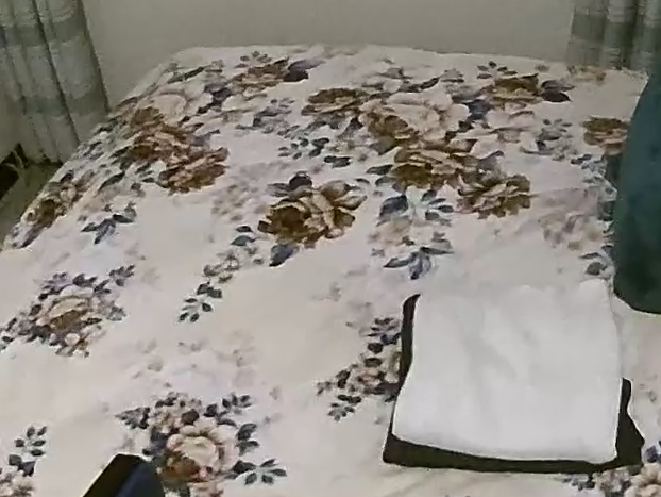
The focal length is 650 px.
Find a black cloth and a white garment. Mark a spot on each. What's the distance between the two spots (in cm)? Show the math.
Black cloth: at (408, 454), depth ≈ 62.9 cm
White garment: at (514, 373), depth ≈ 62.7 cm
Difference in the image plane ≈ 13.3 cm
Depth difference = 62.9 − 62.7 = 0.2 cm
Straight-line distance = √(difference in the image plane² + depth difference²) = √(13.3² + 0.2²) = 13.3 cm
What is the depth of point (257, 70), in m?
1.22
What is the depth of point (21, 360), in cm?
69.7
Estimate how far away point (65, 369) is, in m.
0.69
